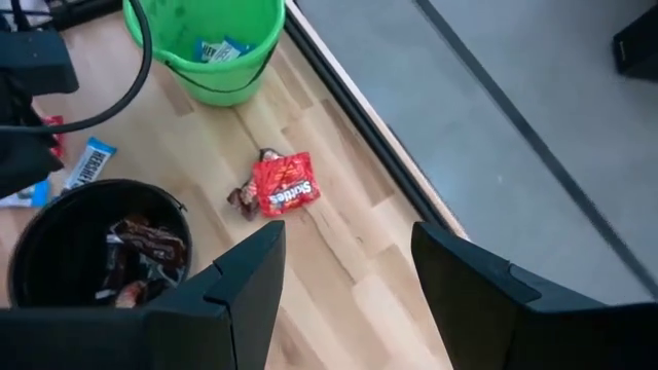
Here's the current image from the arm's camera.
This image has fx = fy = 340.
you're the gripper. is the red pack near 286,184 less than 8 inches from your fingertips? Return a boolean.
false

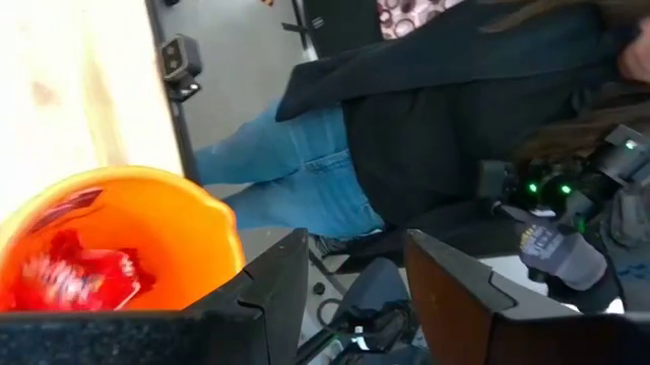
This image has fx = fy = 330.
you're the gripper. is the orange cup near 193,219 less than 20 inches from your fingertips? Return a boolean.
true

